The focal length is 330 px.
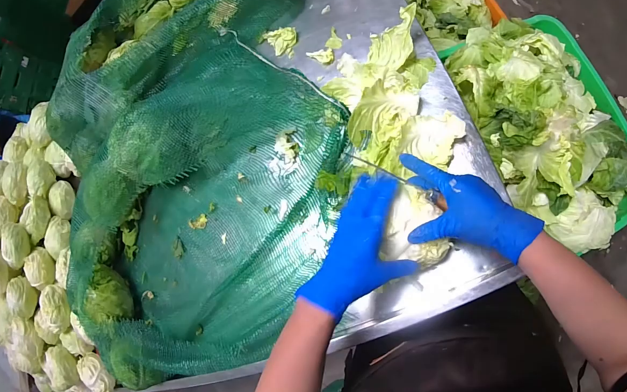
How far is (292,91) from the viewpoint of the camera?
55.7 cm

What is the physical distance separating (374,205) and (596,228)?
1.732 feet

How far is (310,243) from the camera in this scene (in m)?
0.568

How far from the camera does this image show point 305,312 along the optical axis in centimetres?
35.2

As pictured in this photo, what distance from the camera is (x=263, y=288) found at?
1.931ft

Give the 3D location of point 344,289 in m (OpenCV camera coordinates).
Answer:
(0.031, 0.102, 0.355)

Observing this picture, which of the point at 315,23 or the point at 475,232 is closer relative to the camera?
the point at 475,232

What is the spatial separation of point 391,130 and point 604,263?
134.3 cm

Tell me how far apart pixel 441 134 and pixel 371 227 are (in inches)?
8.30

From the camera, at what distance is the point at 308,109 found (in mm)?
565

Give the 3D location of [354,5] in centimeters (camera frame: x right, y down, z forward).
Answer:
(6.1, -39.6, 61.0)

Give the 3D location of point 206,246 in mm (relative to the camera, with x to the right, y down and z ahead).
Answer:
(-218, 98, 637)

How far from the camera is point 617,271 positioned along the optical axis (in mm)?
1049

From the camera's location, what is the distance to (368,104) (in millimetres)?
509

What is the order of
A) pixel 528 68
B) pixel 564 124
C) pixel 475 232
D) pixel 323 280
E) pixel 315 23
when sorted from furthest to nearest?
pixel 315 23
pixel 528 68
pixel 564 124
pixel 323 280
pixel 475 232

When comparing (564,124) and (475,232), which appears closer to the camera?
(475,232)

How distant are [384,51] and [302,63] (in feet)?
0.553

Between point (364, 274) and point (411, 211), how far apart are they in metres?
0.100

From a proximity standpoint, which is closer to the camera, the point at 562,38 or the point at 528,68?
the point at 528,68

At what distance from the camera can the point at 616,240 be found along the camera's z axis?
3.302ft

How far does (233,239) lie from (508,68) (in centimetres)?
63.7

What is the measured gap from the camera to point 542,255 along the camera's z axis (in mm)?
276

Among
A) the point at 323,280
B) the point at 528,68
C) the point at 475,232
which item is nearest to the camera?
the point at 475,232
